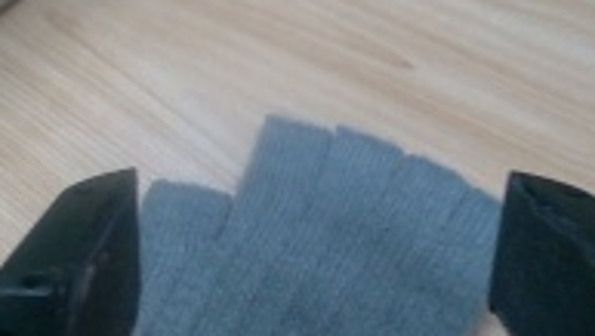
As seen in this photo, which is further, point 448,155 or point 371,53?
point 371,53

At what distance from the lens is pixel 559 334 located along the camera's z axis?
0.277 feet

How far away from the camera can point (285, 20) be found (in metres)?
0.28

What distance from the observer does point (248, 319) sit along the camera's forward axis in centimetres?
19.0

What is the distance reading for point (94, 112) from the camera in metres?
0.25

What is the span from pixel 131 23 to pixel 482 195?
0.16 metres

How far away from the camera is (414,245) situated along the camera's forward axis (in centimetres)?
20.8

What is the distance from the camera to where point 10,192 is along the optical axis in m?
0.23

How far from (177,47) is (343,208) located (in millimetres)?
100

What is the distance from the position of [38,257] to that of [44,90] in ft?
0.64

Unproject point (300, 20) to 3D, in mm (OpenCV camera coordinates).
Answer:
(1, -60, 275)

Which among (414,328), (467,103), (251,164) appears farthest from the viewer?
(467,103)

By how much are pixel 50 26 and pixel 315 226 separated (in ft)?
0.48

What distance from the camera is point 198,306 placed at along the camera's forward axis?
19.1 centimetres

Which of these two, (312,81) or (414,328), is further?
(312,81)

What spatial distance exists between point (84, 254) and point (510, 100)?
0.664 ft

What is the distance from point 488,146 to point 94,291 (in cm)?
18.3

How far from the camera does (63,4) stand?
0.28m

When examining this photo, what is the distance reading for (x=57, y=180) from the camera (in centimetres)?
22.8

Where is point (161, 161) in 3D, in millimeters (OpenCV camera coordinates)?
(-48, -2, 232)

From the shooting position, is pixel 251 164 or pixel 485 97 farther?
pixel 485 97

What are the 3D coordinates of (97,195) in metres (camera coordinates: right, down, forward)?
(-0.028, 0.004, 0.093)

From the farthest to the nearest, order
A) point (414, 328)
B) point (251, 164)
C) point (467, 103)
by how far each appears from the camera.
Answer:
point (467, 103) → point (251, 164) → point (414, 328)
